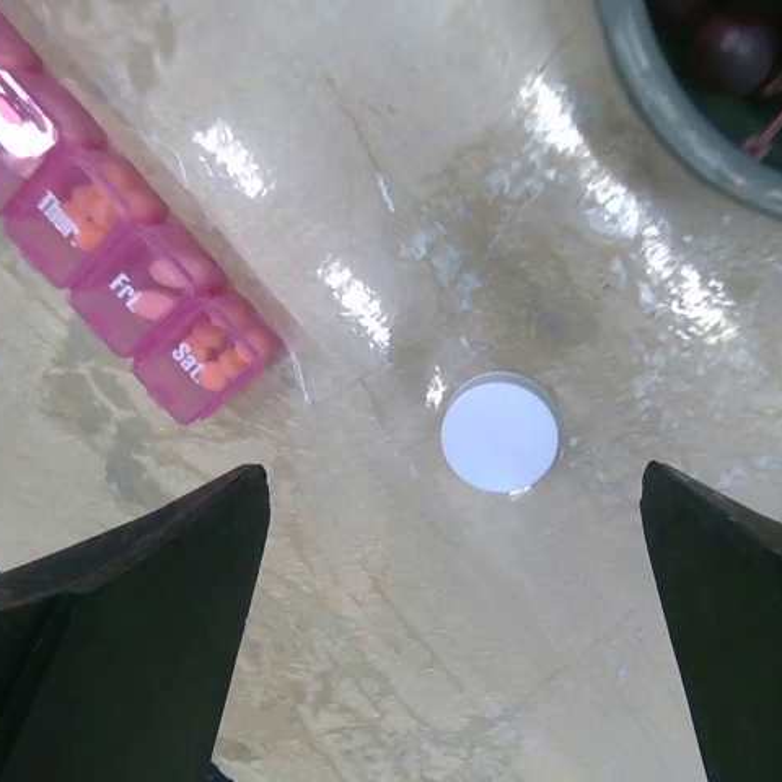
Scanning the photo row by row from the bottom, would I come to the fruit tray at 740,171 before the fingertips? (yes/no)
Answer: no
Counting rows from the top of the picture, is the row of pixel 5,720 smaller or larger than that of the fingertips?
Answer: larger
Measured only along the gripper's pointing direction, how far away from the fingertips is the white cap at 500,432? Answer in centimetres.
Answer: 4.4
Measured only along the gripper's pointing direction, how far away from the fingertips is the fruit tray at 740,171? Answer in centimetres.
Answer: 3.9
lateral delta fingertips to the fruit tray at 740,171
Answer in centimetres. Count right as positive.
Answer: 6.0
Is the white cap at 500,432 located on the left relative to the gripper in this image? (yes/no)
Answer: no
